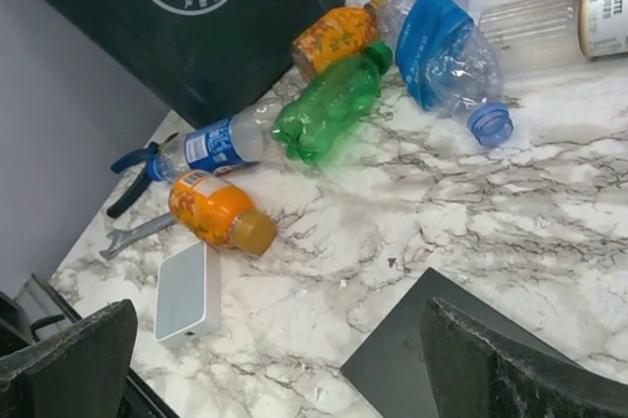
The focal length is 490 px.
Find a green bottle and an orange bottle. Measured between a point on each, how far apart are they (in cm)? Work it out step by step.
Green bottle: at (342, 95), depth ≈ 47.2 cm
Orange bottle: at (207, 204), depth ≈ 48.2 cm
Gap across the image ≈ 17.0 cm
Depth gap = 48.2 − 47.2 = 1.0 cm
Total distance = √(gap across the image² + depth gap²) = √(17.0² + 1.0²) = 17.0 cm
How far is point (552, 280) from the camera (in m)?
0.322
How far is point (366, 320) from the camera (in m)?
0.386
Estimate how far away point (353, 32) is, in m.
0.525
